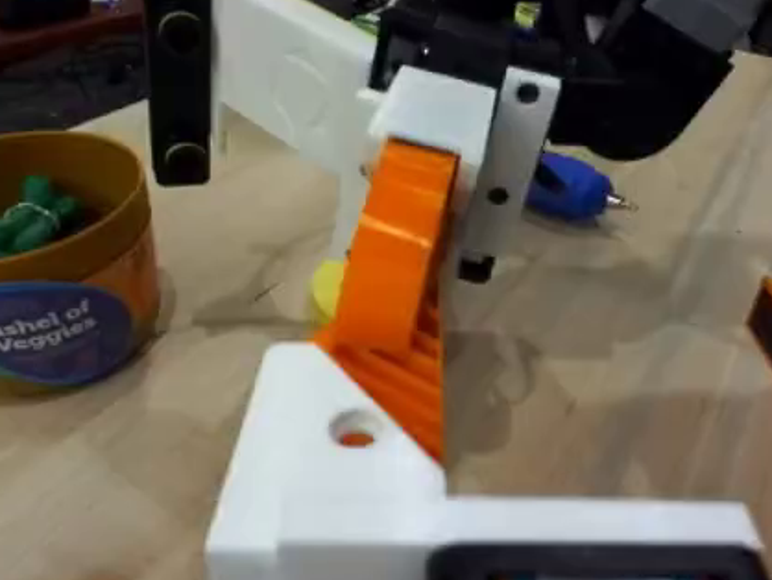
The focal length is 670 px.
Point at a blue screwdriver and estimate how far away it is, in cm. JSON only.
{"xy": [571, 193], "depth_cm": 51.2}
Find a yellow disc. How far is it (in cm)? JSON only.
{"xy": [322, 276], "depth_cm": 44.0}
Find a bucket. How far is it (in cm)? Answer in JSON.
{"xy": [34, 318], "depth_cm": 32.6}
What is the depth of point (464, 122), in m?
0.19
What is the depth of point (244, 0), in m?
0.27
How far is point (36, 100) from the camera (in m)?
2.81
